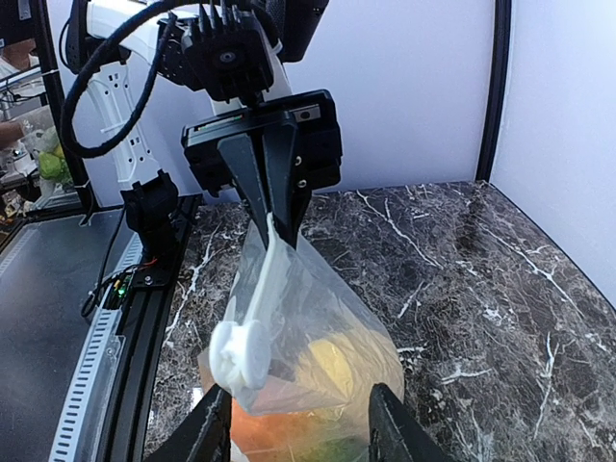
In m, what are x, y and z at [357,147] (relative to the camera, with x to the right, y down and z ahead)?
(0.132, -0.190, 0.723)

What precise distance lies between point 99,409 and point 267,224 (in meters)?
0.346

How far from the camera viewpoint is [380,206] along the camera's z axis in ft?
2.165

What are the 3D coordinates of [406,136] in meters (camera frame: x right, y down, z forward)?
(0.250, -0.222, 0.719)

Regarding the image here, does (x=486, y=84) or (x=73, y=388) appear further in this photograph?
(x=486, y=84)

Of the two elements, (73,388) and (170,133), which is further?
(170,133)

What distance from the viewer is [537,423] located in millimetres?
261

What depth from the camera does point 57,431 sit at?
274 mm

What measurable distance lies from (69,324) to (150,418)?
230 mm

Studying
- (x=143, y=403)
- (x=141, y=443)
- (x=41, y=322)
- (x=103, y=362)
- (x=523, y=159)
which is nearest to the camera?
(x=141, y=443)

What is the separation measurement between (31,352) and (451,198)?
0.850 m

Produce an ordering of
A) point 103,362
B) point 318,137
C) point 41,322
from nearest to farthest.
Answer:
point 318,137 < point 103,362 < point 41,322

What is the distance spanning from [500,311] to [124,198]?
1.938ft

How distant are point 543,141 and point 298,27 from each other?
24.29 inches

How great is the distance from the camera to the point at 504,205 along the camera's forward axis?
2.097 feet

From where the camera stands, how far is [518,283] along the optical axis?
1.464ft

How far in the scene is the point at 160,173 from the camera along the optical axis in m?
0.482

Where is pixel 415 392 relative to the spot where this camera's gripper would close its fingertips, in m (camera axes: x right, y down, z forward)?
(0.131, 0.129, 0.234)

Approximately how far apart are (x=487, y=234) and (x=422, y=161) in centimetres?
27.3

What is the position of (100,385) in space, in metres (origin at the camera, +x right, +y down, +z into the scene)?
(-0.254, 0.196, 0.338)

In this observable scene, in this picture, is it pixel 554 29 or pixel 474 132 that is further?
pixel 474 132

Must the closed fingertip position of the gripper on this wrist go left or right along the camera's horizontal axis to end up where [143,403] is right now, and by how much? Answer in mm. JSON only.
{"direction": "left", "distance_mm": 184}

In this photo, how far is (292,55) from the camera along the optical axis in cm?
22.6

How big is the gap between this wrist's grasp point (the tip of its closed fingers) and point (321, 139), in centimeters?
16.7

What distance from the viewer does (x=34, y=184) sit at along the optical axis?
0.951 metres

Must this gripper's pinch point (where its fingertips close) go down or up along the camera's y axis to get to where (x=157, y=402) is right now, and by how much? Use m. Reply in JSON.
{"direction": "down", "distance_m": 0.149}

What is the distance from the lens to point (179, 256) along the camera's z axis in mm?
556
